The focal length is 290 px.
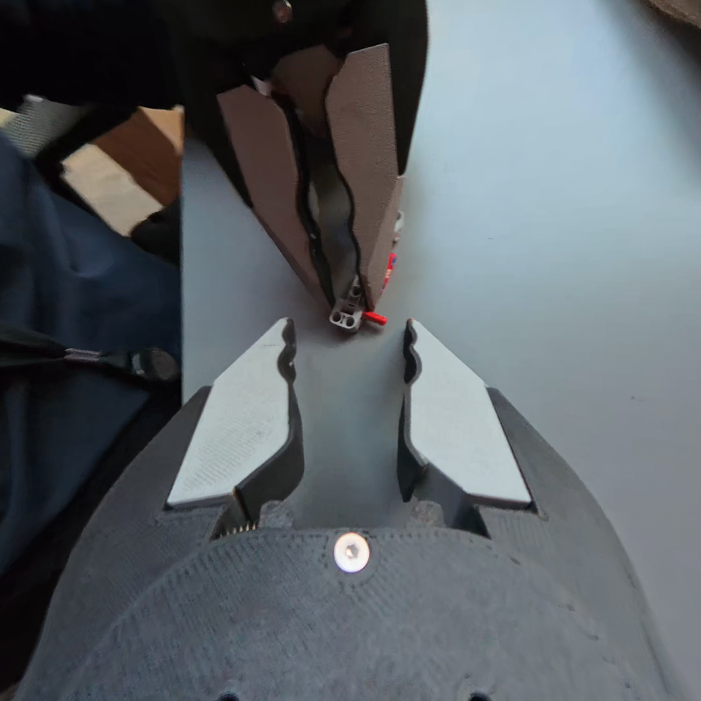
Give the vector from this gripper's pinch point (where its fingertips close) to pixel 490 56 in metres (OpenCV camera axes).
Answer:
(0.088, -0.170, 0.031)

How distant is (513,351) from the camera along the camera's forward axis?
14.0 centimetres

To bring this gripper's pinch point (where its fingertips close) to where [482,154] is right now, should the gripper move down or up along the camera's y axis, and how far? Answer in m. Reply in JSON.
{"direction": "up", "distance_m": 0.099}

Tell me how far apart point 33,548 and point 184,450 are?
199 millimetres

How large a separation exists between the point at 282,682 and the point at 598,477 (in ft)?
0.452

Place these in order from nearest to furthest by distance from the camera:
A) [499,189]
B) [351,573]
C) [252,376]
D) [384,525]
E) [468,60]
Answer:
1. [351,573]
2. [252,376]
3. [384,525]
4. [499,189]
5. [468,60]

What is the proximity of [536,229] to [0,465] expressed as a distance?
0.301m

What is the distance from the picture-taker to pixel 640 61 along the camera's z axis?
0.158 metres

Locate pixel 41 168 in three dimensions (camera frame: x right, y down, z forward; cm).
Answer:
(-34.1, -20.1, 32.5)

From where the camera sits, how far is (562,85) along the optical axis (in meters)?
0.167

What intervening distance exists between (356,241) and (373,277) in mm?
19

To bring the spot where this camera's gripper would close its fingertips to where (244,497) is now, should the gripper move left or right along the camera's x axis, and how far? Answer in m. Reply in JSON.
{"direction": "left", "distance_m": 0.022}

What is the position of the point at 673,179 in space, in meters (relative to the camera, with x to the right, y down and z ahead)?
(0.153, -0.082, 0.140)

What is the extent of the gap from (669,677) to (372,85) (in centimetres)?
22.6

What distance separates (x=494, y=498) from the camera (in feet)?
0.204

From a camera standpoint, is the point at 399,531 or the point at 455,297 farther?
the point at 455,297

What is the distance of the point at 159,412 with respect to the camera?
0.227m

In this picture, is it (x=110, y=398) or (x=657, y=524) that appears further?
(x=110, y=398)

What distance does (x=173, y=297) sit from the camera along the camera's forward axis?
10.42 inches

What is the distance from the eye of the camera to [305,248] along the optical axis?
138mm

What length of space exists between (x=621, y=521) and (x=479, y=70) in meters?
0.252

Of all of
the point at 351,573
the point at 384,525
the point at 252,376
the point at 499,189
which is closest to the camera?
the point at 351,573

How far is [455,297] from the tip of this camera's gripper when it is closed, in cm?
5.7

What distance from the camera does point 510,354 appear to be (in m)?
0.140

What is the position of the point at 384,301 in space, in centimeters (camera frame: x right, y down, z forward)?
(1.9, -2.7, 16.2)

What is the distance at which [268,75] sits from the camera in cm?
11.5
